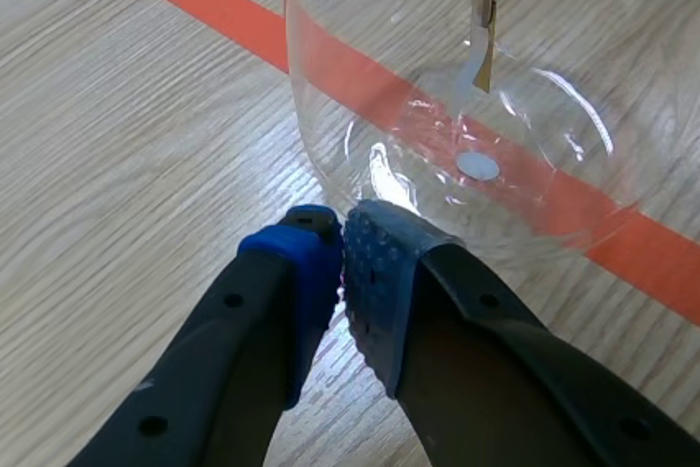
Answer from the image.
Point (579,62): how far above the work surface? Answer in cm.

Around 0.0 centimetres.

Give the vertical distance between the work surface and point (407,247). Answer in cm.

Around 6.2 centimetres.

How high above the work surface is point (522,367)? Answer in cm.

Around 7.3 centimetres.

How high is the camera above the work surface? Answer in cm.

Around 15.0 centimetres.

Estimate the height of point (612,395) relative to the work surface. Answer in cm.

Around 7.4 centimetres.

